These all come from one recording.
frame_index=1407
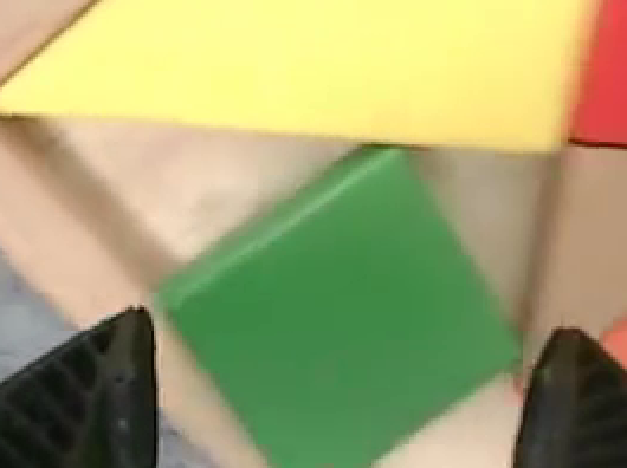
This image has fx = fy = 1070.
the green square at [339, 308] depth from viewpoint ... 14 cm
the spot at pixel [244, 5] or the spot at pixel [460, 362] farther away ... The spot at pixel [460, 362]
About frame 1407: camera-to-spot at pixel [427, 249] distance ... 14 cm
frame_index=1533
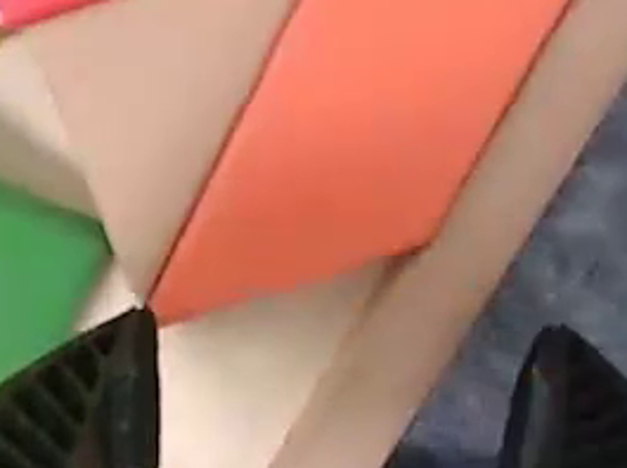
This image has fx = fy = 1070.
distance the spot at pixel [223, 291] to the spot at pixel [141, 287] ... 1 cm
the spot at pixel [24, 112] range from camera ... 12 cm
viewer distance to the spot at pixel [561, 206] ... 13 cm
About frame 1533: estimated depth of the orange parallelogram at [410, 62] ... 12 cm
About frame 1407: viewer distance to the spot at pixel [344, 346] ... 14 cm
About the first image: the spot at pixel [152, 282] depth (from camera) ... 14 cm
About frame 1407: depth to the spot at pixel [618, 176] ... 14 cm
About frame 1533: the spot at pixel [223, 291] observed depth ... 12 cm
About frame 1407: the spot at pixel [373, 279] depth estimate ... 14 cm
